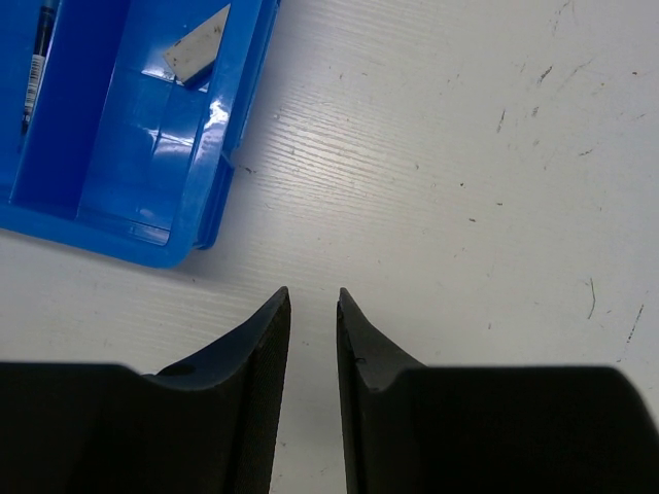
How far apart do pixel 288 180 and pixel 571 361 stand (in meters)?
0.233

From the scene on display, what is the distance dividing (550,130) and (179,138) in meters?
0.243

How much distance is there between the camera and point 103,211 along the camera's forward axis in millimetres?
246

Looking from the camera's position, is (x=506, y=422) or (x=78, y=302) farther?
(x=78, y=302)

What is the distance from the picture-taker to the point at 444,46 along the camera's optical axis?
0.857 feet

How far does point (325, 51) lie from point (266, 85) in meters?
0.044

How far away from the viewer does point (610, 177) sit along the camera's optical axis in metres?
0.275

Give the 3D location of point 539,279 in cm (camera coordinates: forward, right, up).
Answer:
(27.6, 14.4, -1.8)

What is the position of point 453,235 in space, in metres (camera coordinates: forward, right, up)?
(0.269, 0.083, 0.012)

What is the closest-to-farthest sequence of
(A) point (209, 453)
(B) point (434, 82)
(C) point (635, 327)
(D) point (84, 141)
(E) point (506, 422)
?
(E) point (506, 422) < (A) point (209, 453) < (D) point (84, 141) < (B) point (434, 82) < (C) point (635, 327)

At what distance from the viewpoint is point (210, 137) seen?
173mm

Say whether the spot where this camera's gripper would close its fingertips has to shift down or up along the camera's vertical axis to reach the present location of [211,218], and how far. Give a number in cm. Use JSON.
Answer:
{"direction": "up", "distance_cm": 3.7}

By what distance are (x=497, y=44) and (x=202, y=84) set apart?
0.635 feet

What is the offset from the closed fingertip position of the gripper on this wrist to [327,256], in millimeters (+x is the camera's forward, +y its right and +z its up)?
(114, 5, 14)

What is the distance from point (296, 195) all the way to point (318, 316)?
0.080 meters

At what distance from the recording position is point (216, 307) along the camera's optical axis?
0.260 metres

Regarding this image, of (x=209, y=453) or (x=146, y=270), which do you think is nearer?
(x=209, y=453)

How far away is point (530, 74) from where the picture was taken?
0.267m

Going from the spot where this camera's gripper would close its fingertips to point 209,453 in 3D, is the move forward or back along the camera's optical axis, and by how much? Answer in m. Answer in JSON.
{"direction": "back", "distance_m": 0.089}

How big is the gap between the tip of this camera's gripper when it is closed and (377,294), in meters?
0.124

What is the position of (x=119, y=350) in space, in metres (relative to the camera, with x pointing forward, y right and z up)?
(0.256, -0.134, -0.062)

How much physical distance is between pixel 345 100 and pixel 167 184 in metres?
0.124

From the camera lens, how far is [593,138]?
27.3 cm

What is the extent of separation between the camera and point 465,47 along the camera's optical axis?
0.861 feet

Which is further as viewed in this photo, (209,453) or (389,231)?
(389,231)

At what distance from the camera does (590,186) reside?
275mm

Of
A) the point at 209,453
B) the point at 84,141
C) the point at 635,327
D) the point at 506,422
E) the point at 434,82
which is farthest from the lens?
the point at 635,327
